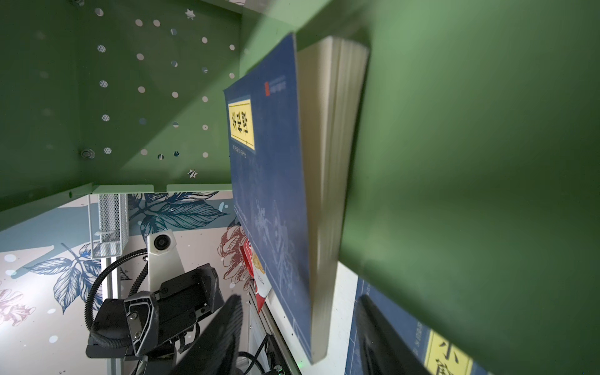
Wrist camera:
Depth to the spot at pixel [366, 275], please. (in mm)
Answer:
Approx. 78 millimeters
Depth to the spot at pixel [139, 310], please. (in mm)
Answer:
Approx. 261 millimeters
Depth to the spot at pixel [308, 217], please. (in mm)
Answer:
Approx. 88 millimeters
